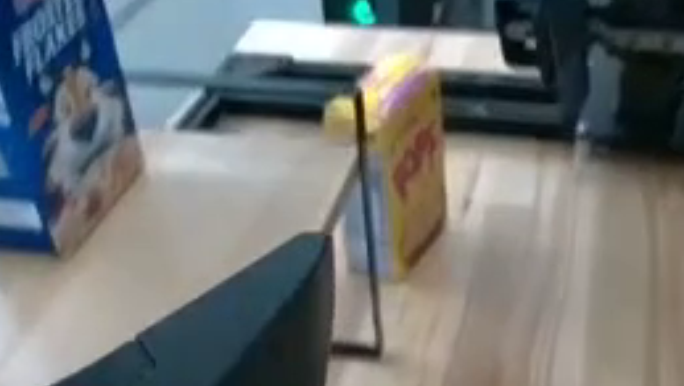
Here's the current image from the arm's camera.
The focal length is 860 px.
closer to camera: the point at x=22, y=321 or the point at x=614, y=104? the point at x=22, y=321
How far is the point at x=553, y=244 from me, looking through this camera (millimeters)? Roughly is fine. Don't use digits. five hundred eighty millimetres
Which one is farther, camera-wise: the point at x=96, y=371 or the point at x=104, y=255? the point at x=104, y=255
What's the depth to the point at x=146, y=141 (millimeters)? Roughly is fine. Don't use digits. four hundred fifty-three millimetres
distance camera the point at x=492, y=342
Measure in millimeters. Roughly is fine. Don't use digits. five hundred fifteen millimetres
